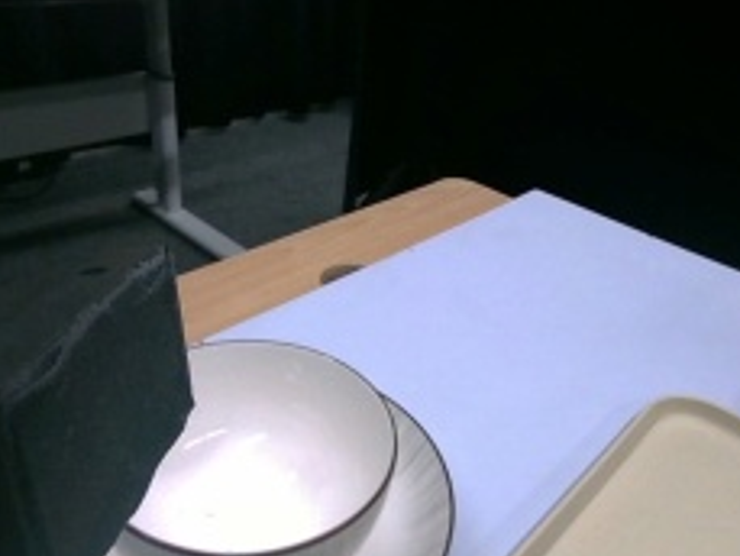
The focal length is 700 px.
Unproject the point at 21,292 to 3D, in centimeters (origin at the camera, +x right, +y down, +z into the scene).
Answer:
(-77.8, 3.4, 164.4)

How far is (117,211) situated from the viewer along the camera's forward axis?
203.8 centimetres

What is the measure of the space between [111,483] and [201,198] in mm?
2125

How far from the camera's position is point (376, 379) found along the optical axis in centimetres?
41.9

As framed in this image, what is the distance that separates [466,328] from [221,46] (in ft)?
7.409

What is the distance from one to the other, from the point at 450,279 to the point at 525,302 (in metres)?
0.059

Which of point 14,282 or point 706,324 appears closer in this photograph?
point 706,324

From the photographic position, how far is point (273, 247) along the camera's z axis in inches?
23.12

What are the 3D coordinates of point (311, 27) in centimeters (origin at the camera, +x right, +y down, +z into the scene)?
(-21.4, -95.4, 273.5)

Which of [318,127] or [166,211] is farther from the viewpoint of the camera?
[318,127]

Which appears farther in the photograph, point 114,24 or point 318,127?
point 318,127

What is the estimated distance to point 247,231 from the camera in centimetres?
198.8

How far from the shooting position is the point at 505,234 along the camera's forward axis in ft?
1.989

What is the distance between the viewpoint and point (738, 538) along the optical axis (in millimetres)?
329

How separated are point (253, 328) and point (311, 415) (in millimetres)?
155

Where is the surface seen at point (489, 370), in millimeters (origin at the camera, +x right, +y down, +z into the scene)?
(76, 58, 436)

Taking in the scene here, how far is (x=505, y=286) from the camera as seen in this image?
20.85 inches

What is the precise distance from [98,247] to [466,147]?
42.58 inches

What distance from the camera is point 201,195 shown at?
2153 millimetres

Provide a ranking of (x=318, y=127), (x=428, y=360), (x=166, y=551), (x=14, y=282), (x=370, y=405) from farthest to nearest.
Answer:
1. (x=318, y=127)
2. (x=14, y=282)
3. (x=428, y=360)
4. (x=370, y=405)
5. (x=166, y=551)

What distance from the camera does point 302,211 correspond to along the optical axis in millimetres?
2134

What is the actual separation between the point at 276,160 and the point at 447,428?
7.118 ft

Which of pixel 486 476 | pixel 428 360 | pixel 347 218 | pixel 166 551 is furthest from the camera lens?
pixel 347 218
